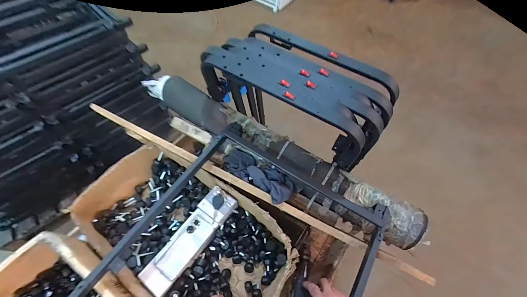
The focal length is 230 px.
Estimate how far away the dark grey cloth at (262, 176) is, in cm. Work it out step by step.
Edges: (228, 153), (290, 197)
True size ~ 21.9 cm
Apparent size = sqrt((290 - 228)**2 + (197 - 153)**2) = 76 px
Depth = focal length * true size / apparent size = 230 * 21.9 / 76 = 66.3 cm
